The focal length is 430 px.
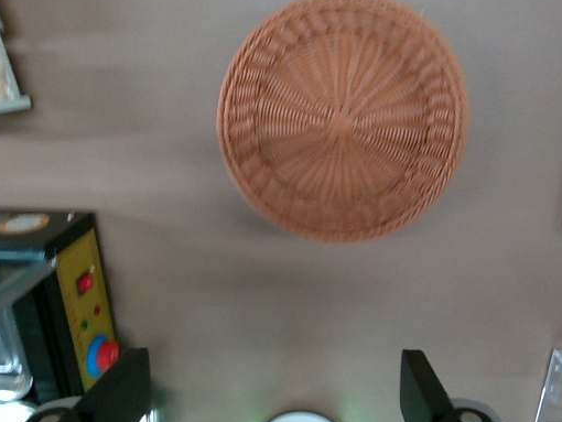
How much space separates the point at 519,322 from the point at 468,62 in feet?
1.30

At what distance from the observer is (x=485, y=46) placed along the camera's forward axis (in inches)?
19.77

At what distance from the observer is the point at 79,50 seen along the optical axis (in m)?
0.56

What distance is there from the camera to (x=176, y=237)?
0.64 m

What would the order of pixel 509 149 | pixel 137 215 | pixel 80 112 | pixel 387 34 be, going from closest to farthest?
pixel 387 34 → pixel 509 149 → pixel 80 112 → pixel 137 215

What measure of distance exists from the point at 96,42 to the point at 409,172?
43.0 cm

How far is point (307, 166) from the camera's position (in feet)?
1.85

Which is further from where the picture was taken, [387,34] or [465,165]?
[465,165]

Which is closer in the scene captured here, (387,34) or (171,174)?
(387,34)

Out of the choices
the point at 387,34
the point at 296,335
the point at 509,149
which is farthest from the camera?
the point at 296,335

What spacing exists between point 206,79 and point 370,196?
0.26 m

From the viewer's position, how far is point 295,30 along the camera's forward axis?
49.2 cm

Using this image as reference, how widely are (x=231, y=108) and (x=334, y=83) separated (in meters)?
0.13

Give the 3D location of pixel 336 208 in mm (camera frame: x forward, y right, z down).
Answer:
(572, 75, -3)

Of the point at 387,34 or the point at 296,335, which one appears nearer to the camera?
the point at 387,34

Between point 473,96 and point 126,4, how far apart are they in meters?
0.44

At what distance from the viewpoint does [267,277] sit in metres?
0.65

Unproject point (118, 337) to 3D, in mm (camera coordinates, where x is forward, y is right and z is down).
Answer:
(716, -266, 209)

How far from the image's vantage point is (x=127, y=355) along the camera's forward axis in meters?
0.14

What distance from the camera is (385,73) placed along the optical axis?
0.51m

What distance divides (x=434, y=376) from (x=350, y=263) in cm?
50.3

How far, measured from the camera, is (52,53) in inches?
22.31

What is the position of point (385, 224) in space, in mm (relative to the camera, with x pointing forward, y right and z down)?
(543, 134, 17)
